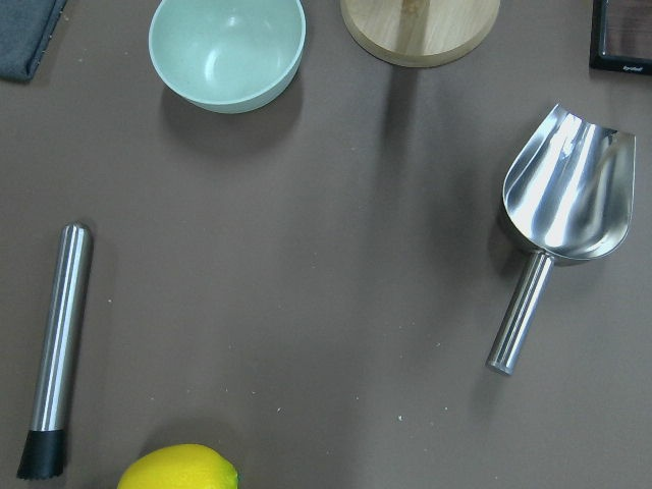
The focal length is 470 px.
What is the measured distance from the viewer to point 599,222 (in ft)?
1.201

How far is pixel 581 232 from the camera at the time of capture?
1.212ft

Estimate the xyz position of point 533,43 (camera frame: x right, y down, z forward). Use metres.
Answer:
(0.190, -0.184, 0.434)

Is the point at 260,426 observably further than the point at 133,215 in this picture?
No

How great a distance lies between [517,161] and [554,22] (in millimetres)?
164

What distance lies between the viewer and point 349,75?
1.446ft

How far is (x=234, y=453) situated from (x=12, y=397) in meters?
0.199

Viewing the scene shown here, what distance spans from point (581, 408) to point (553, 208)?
15.7cm

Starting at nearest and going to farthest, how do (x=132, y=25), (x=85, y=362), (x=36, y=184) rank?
(x=85, y=362), (x=36, y=184), (x=132, y=25)

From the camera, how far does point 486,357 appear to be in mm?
378

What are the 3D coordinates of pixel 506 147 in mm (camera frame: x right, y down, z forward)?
(158, -84, 414)

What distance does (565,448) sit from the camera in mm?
359

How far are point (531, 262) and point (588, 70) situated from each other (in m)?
0.205

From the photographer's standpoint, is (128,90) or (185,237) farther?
(128,90)

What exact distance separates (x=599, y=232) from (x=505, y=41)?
199 millimetres

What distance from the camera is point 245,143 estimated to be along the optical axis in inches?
17.09

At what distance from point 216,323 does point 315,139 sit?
18.5cm

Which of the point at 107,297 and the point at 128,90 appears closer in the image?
the point at 107,297

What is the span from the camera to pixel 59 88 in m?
0.461

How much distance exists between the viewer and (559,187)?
380 mm

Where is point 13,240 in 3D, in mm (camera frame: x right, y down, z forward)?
(-287, -2, 430)

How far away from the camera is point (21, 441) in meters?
0.391

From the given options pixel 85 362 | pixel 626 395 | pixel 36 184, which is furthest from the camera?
pixel 36 184
